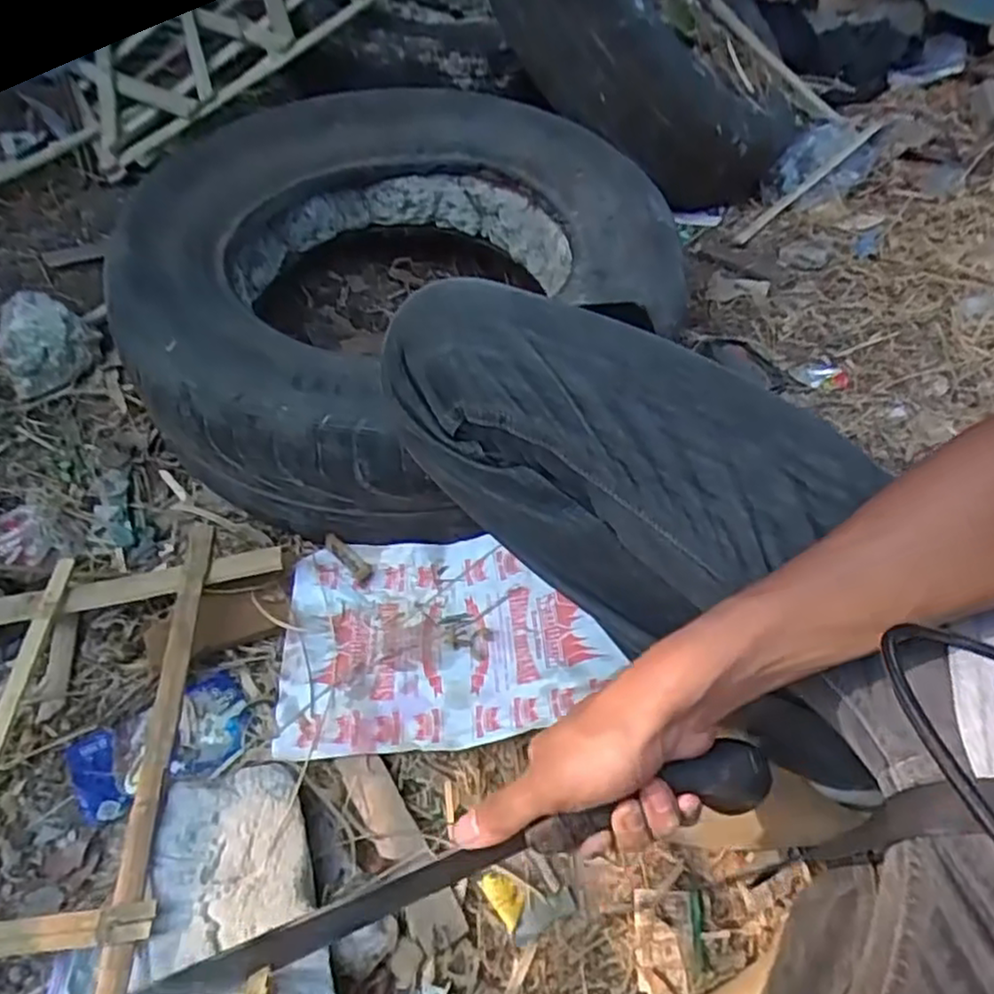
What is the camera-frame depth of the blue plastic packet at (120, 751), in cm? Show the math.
Edges: (73, 793), (250, 704)
True size parallel to the image plane ≈ 16.6 cm
Apparent size = √((250 − 73)² + (793 − 704)²) = 198 px
Focal length ≈ 710 px
Distance = focal length × true size / apparent size = 710 × 16.6 / 198 = 59.5 cm
